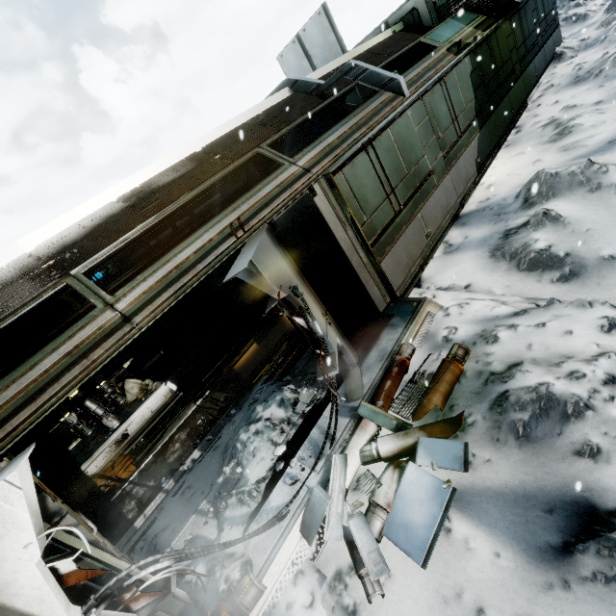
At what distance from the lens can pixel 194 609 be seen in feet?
11.6

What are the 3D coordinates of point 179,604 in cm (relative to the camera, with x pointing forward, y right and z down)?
(353, -147, 340)

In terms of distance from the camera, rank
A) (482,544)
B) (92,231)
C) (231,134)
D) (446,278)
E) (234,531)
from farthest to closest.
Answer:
(231,134), (446,278), (92,231), (234,531), (482,544)

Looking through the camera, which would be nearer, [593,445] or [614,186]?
[593,445]

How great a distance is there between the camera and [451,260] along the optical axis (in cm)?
647

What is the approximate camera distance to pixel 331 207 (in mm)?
5152

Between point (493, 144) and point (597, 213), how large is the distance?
16.9 ft

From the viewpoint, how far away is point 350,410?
4535 millimetres

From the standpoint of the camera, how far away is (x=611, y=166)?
18.1 ft

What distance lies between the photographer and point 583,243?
196 inches

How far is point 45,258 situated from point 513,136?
1262 centimetres

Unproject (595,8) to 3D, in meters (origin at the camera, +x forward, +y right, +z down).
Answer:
(17.17, 16.02, -16.72)

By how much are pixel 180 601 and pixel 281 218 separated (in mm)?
4901

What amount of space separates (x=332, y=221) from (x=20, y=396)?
4501 millimetres

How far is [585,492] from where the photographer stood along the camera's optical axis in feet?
8.87

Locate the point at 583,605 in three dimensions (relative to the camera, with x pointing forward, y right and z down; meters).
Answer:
(2.31, 2.07, 2.23)

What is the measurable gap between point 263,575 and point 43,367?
3242 mm

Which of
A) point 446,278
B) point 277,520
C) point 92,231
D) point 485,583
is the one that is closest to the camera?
point 485,583

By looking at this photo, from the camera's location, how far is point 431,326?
5289mm

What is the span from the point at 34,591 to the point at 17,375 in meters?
1.85

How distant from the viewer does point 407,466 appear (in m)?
3.47

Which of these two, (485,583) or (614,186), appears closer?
(485,583)

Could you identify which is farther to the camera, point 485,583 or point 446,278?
point 446,278
